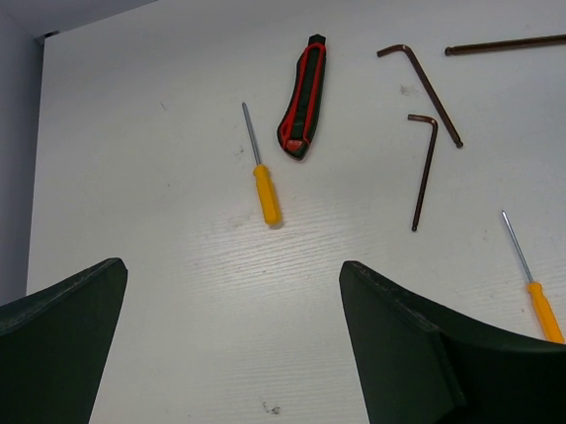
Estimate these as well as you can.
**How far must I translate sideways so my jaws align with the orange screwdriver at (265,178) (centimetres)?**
About 2.5 cm right, I think.

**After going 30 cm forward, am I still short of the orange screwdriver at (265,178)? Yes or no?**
no

